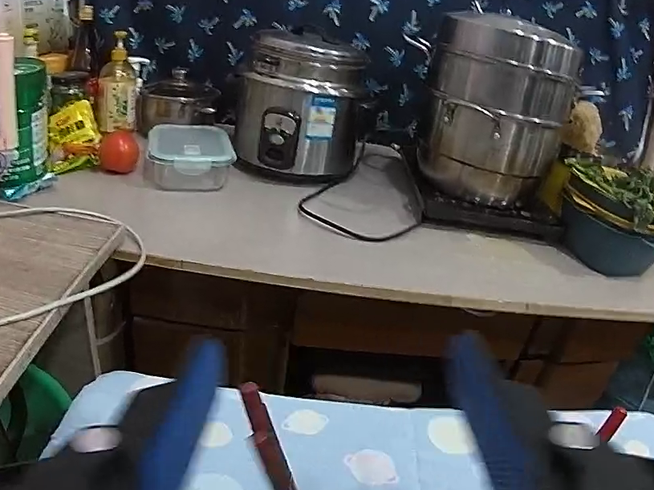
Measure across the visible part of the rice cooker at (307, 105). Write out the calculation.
True size ≈ 23.7 cm
Opposite edges: (239, 97), (365, 112)
Size in the image = √((365 - 239)² + (112 - 97)²) = 127 px
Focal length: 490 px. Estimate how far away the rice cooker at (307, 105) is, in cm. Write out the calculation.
Depth = focal length · true size / size in the image = 490 · 23.7 / 127 = 91.4 cm
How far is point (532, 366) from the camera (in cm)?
87.4
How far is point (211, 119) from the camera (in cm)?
102.6
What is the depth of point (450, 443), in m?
0.44
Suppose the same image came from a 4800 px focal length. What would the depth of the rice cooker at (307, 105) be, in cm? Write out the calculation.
Depth = focal length · true size / size in the image = 4800 · 23.7 / 127 = 895.7 cm
